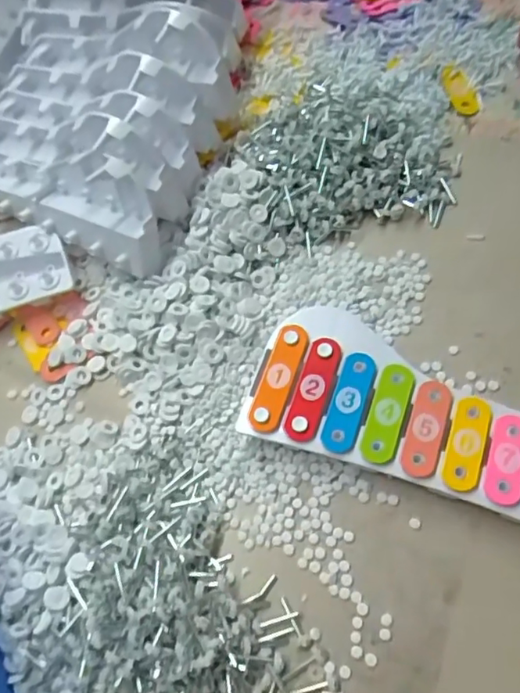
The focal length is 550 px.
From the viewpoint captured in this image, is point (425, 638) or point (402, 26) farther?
point (402, 26)

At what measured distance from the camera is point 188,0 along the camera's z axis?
0.499 m

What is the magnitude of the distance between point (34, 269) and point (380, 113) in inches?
13.32

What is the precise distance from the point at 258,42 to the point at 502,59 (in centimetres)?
25.6

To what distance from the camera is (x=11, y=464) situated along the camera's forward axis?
0.441m

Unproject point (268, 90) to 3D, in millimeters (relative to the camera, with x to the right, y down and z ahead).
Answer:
(9, -267, 574)

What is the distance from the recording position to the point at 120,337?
1.522 ft

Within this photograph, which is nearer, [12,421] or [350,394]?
[350,394]

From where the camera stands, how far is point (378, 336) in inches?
17.34

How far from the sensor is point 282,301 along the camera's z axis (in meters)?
0.470

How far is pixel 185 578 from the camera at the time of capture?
0.371 metres

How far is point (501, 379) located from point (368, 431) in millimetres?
120

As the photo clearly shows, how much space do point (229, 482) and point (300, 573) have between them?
8.3 centimetres

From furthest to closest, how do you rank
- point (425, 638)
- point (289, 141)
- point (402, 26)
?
point (402, 26)
point (289, 141)
point (425, 638)

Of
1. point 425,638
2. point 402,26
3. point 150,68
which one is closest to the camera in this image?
point 425,638

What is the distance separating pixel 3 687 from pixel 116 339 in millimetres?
261

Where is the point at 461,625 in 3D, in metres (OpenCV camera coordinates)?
(0.131, 0.181, 0.356)

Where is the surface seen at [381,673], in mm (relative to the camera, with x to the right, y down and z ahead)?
(79, 211, 354)

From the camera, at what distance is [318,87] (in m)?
0.538

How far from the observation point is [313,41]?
590 millimetres

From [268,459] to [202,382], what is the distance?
0.082 metres

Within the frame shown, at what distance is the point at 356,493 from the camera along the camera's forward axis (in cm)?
40.0
